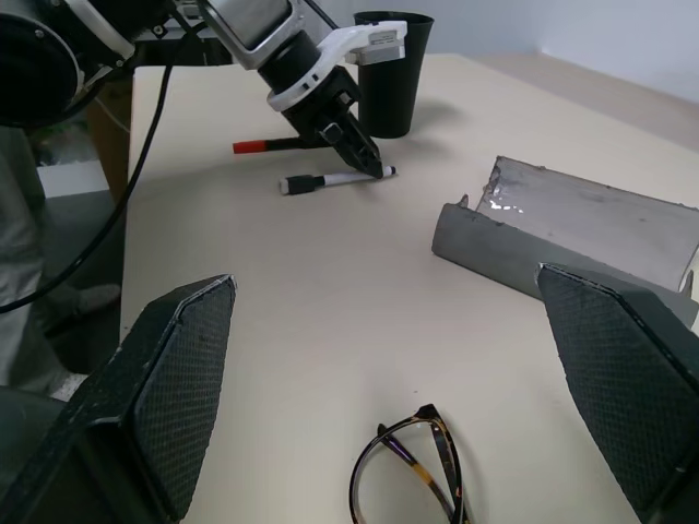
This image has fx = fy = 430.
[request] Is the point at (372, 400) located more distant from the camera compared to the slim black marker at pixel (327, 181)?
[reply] No.
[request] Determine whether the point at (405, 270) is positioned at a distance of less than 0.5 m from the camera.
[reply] Yes.
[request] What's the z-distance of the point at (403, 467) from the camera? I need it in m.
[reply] 0.184 m.
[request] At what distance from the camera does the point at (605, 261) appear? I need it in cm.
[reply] 31.6 cm.
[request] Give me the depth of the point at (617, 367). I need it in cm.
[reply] 7.3 cm.
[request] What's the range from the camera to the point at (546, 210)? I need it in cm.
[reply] 33.3 cm.
